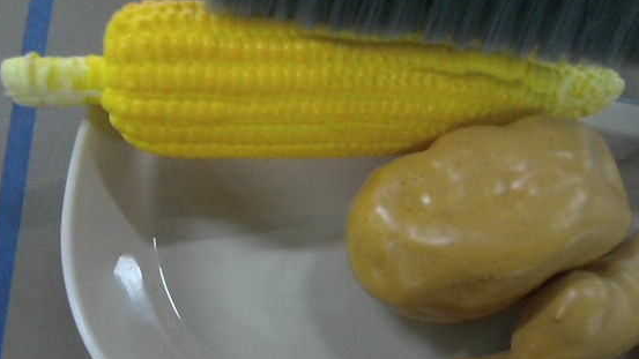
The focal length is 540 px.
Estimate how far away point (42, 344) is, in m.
0.205
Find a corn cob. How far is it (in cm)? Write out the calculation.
Position in the image: (192, 81)
Opposite edges: (1, 79), (619, 79)
Size in the image = 619 - 1 = 618 px
Real size ≈ 20.6 cm
Depth = focal length × real size / size in the image = 540 × 20.6 / 618 = 18.0 cm
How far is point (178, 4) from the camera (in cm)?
16.3
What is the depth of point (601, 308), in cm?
16.6
